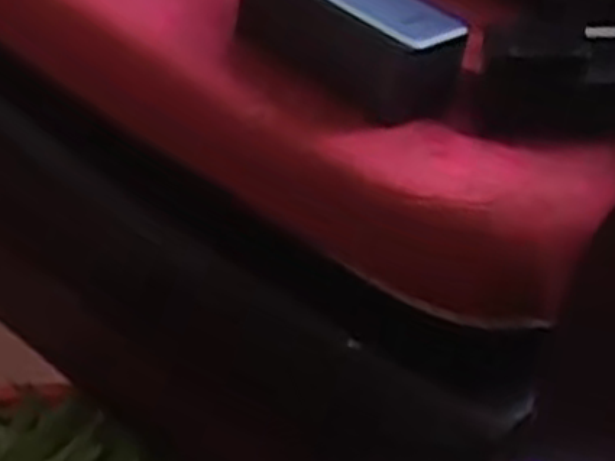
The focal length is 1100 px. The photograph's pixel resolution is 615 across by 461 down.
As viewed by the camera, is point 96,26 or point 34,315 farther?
point 34,315

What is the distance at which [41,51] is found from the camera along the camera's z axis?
658 mm

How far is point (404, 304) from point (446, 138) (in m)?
0.088

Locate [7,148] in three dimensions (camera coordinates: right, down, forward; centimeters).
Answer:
(-18.9, -5.2, 69.9)

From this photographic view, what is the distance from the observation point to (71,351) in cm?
75.0

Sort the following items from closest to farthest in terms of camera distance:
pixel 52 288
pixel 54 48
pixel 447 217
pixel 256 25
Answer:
pixel 447 217
pixel 256 25
pixel 54 48
pixel 52 288

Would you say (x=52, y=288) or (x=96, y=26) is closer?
(x=96, y=26)

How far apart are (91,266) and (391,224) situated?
237mm

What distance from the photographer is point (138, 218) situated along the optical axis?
61.7 centimetres

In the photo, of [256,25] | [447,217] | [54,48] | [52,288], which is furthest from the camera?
[52,288]

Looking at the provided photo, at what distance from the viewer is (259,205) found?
0.581 metres

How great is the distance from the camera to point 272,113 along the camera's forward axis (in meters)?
0.556

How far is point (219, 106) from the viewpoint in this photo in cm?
57.6

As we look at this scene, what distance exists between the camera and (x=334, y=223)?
554 millimetres

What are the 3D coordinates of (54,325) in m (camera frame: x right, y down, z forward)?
(-0.172, 0.065, 0.754)

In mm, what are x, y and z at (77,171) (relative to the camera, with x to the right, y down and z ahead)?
(-132, -34, 636)

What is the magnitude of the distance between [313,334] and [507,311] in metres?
0.100

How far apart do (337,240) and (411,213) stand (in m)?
0.052

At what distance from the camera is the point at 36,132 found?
66.0 cm

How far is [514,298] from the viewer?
0.531 metres

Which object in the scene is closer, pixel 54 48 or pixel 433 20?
pixel 433 20

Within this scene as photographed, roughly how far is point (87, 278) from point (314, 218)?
7.93 inches

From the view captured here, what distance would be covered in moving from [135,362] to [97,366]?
1.92 inches
